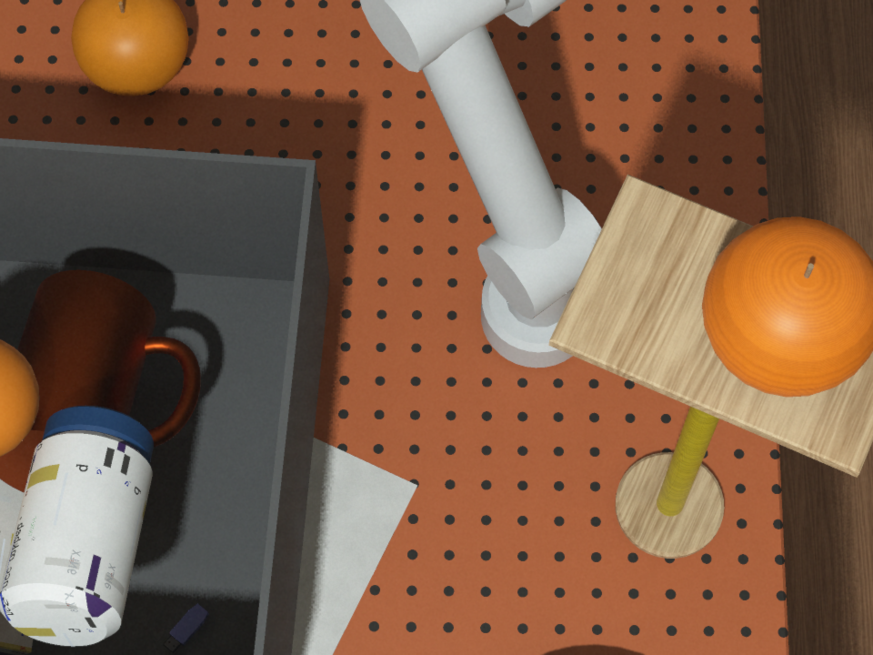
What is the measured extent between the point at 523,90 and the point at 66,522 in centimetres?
45.3

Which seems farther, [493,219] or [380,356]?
[380,356]

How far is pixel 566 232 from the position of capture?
1.168 m

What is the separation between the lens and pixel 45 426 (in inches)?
43.59

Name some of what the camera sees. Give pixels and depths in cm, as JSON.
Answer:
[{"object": "plug", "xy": [185, 628], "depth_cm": 120.7}]

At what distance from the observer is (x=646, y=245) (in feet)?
3.172

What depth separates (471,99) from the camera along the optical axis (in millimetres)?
1101

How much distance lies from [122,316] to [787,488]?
949 mm

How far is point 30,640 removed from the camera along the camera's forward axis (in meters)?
1.177

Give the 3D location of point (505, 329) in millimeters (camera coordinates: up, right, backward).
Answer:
(-1, 41, -1245)

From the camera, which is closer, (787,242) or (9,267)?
(787,242)

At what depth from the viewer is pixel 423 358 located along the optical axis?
1.276 meters

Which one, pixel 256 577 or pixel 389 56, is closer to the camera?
pixel 256 577

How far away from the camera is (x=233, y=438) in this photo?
1254 millimetres

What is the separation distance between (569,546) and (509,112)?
274 millimetres

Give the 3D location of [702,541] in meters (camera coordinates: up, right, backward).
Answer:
(-0.126, 0.156, -1.227)

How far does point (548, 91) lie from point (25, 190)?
1.143 ft

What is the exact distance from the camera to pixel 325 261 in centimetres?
124.9
